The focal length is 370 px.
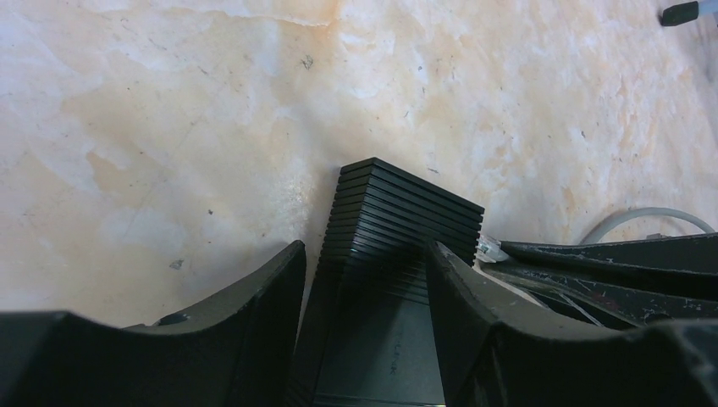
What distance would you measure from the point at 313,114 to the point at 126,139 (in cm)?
7.3

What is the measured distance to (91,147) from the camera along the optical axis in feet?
0.398

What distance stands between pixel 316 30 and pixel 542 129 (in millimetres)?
169

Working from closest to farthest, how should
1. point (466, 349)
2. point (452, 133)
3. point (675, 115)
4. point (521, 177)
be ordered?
point (466, 349)
point (452, 133)
point (521, 177)
point (675, 115)

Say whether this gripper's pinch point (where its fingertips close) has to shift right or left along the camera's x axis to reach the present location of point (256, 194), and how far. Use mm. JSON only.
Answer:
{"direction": "left", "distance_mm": 44}

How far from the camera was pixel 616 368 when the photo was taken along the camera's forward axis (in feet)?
0.142

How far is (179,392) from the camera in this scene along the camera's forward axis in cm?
5.4

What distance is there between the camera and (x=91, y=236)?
0.391 feet

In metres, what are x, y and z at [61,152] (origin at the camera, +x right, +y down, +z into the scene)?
(-0.098, -0.017, 0.117)

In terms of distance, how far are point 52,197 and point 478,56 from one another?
0.220 metres

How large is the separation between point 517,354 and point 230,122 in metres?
0.129

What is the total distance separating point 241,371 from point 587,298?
15.9 cm

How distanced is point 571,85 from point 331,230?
23.2 centimetres

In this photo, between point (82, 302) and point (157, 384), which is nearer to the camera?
point (157, 384)

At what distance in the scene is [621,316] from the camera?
6.15 inches

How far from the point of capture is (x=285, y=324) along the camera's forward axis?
112 mm

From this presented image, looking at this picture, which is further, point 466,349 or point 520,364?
point 466,349

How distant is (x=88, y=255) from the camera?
0.388ft

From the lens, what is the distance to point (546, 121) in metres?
0.254

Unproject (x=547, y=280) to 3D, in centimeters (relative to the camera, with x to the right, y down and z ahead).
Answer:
(9.0, 3.8, 18.0)

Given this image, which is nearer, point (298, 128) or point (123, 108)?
point (123, 108)

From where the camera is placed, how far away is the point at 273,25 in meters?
0.158

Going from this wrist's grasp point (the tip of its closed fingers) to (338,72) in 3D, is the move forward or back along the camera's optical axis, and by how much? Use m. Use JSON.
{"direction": "forward", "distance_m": 0.023}

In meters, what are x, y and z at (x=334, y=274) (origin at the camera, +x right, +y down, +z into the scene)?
(-0.012, 0.027, 0.140)

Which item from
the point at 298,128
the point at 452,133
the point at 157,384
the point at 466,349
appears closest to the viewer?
the point at 157,384

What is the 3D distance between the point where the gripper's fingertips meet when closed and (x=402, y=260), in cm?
1.6

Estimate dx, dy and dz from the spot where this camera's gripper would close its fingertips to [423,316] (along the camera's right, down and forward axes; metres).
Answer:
(0.024, 0.028, 0.003)
